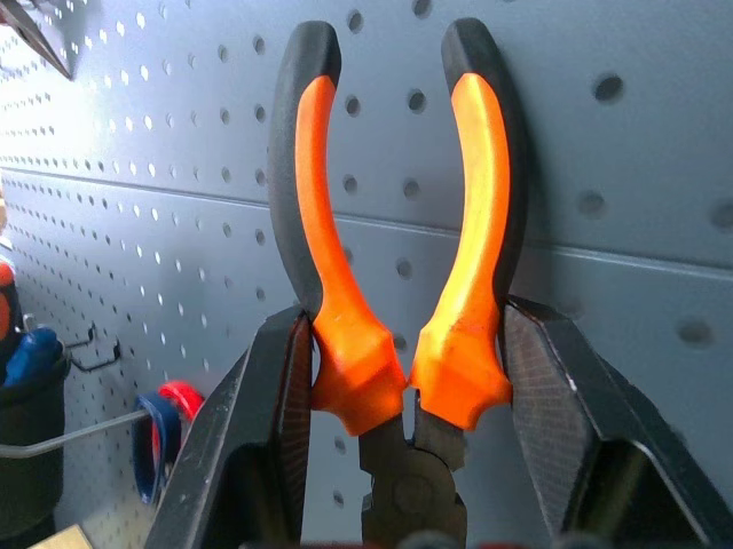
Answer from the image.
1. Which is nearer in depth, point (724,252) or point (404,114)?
point (724,252)
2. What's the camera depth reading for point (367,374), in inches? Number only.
3.3
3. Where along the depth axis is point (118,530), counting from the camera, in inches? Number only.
15.3
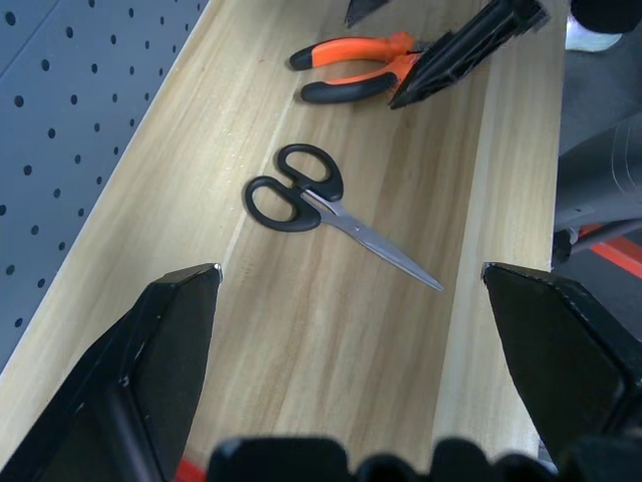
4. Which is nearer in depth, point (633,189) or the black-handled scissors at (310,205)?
black-handled scissors at (310,205)
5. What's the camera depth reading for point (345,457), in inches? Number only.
1.8
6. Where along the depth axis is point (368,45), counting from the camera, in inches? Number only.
11.5
